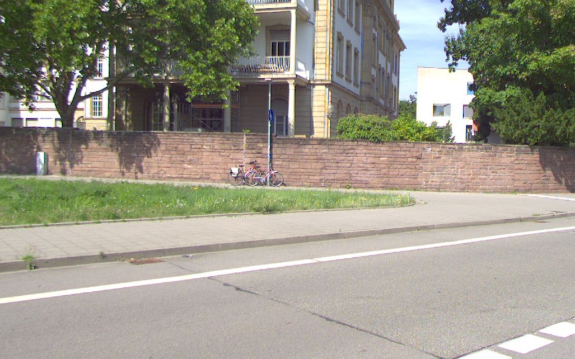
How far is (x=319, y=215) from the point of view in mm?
13868

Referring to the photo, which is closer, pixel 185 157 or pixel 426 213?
pixel 426 213

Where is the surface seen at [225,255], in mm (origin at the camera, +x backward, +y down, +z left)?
(-9170, 1191, 1006)

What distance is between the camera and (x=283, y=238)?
10.6 meters

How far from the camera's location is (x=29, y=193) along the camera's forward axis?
15.5 m

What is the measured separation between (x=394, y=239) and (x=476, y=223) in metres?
4.10

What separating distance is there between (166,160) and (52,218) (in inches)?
611

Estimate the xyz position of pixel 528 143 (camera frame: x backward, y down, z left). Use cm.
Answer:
(-2659, -169, -1180)

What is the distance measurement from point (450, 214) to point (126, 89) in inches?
1262

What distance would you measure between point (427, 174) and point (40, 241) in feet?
63.1

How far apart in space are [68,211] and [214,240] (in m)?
4.18

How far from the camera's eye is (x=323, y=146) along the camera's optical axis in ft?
82.3

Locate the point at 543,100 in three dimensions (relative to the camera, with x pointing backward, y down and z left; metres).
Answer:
(-25.69, -3.60, -12.18)

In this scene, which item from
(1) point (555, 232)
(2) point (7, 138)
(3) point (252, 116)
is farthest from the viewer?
(3) point (252, 116)

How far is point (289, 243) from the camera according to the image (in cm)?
1058

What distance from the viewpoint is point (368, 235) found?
11.8 m

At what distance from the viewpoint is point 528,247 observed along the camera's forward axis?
10263 mm

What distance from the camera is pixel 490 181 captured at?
85.4 ft

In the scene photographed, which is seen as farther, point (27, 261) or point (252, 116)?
point (252, 116)

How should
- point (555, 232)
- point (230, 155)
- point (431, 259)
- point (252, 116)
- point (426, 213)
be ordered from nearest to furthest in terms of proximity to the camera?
point (431, 259)
point (555, 232)
point (426, 213)
point (230, 155)
point (252, 116)

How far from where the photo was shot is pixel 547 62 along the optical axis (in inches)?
1018

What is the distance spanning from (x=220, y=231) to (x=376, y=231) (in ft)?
11.4

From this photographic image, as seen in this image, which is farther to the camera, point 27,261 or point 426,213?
point 426,213
